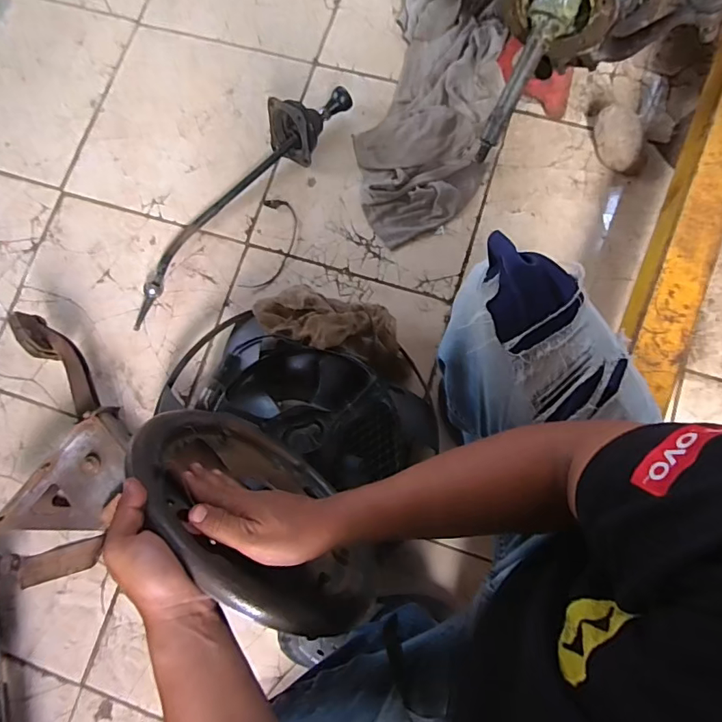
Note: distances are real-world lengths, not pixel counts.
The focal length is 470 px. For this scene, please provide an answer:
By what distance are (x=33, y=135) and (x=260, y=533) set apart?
0.98 metres

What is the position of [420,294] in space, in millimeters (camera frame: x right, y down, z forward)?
(108, -119, 834)

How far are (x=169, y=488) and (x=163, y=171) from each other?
0.71m

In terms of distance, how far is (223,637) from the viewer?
13.64 inches

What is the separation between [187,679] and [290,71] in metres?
0.99

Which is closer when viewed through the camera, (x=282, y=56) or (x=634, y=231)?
(x=634, y=231)

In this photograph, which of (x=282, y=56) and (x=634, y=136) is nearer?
(x=634, y=136)

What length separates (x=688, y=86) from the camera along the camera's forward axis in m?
0.85

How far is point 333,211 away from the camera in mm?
870

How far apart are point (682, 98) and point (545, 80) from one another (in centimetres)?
25.9

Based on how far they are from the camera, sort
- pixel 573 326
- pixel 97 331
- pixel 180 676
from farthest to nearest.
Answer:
pixel 97 331
pixel 573 326
pixel 180 676

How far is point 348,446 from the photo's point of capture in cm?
68.5

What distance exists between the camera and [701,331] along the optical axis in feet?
2.59

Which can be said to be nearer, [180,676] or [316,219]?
[180,676]

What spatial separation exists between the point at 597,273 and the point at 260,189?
629 mm

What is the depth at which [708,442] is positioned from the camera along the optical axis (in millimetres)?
227

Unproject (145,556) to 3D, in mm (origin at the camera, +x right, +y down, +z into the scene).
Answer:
(-156, 142, 338)

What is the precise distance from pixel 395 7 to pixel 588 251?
61.0 centimetres

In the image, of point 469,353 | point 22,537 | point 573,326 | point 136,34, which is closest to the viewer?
point 573,326

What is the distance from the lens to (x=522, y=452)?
341 millimetres

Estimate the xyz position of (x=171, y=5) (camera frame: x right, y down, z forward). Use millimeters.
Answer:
(-384, -723, 953)

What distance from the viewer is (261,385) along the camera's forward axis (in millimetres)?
763

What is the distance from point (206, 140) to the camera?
0.91 metres
